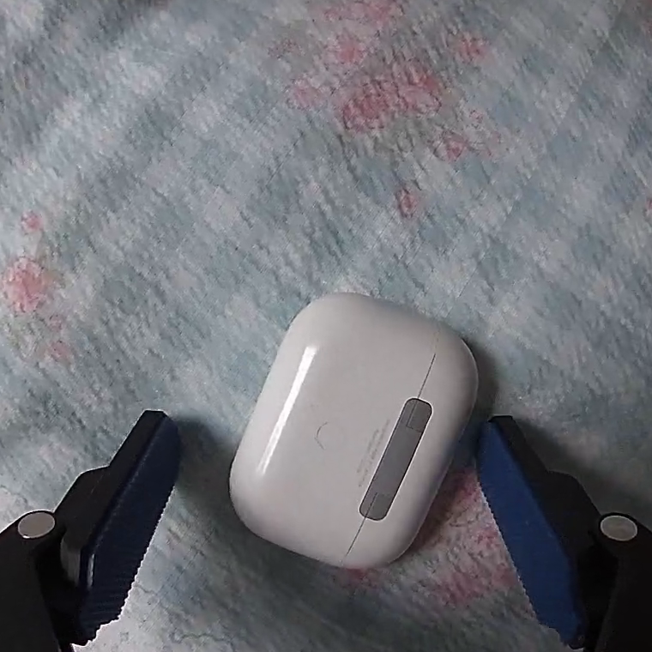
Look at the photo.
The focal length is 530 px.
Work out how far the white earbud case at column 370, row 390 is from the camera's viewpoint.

The camera is 10.2 cm from the white earbud case at column 370, row 390.

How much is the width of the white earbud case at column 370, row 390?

Around 4.1 cm, I'd say.

